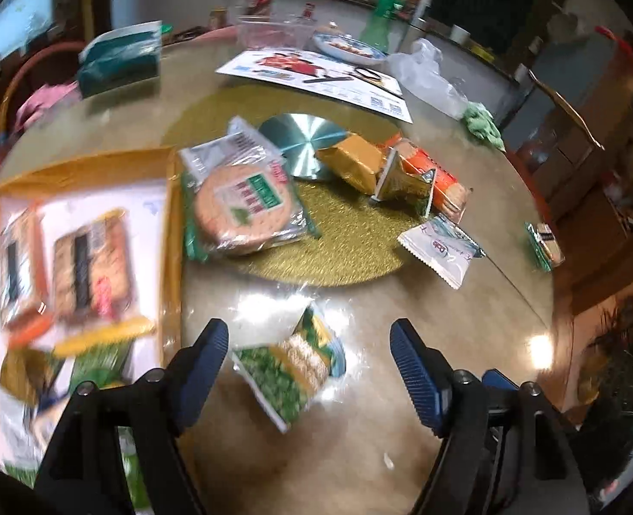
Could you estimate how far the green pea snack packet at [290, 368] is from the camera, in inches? 5.4
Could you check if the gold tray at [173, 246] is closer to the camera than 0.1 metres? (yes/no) No
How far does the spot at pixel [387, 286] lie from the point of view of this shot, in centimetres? 23.6
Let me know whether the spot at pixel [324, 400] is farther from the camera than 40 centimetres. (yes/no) No
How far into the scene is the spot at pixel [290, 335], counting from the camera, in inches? 7.7
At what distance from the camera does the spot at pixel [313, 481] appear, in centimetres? 14.3
